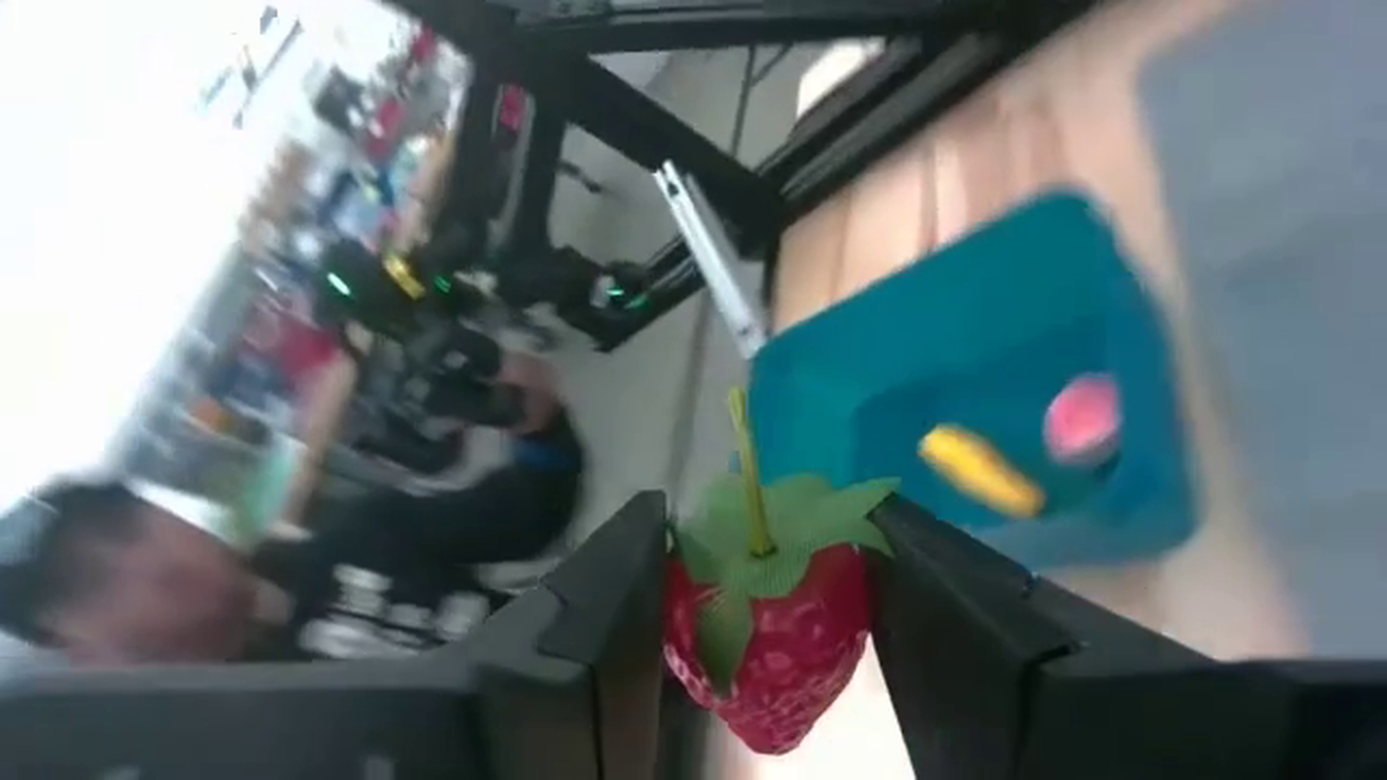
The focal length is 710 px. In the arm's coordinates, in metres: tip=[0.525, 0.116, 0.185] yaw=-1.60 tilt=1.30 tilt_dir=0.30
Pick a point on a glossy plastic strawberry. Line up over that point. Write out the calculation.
Glossy plastic strawberry: at (763, 618)
Where the gripper would land: (762, 513)
Offset right in the picture ≈ 0.004 m
Offset up in the picture ≈ -0.021 m
Picture right, in the arm's axes = (cos(yaw), sin(yaw)) = (cos(-1.60), sin(-1.60)) = (-0.029, -1.000)
Picture up, in the arm's axes = (-sin(yaw), cos(yaw)) = (1.000, -0.029)
Move = offset right * picture right + offset up * picture up = 0.004 * (-0.029, -1.000) + (-0.021) * (1.000, -0.029) = (-0.021, -0.003) m
New position = tip + move = (0.525, 0.116) + (-0.021, -0.003) = (0.504, 0.113) m
Distance to move = sqrt((-0.021)^2 + (-0.003)^2) = 0.021 m
Lined up before moving (within 0.02 m)? 0.021 >= 0.02, so no
